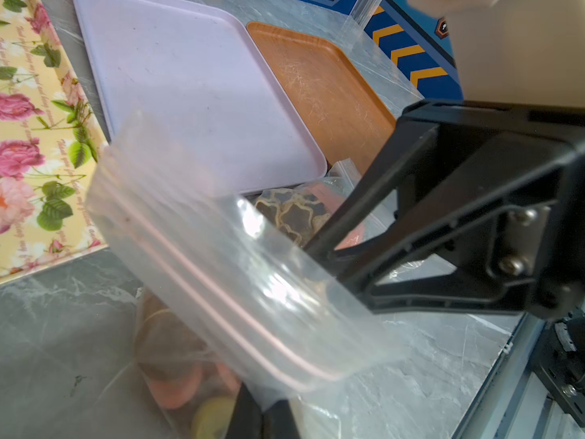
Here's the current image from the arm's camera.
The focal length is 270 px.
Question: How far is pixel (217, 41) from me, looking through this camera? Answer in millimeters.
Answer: 362 mm

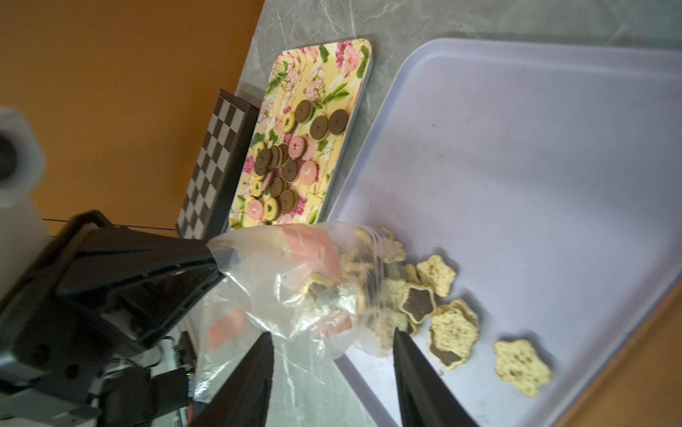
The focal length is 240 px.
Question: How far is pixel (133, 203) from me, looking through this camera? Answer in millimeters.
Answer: 557 mm

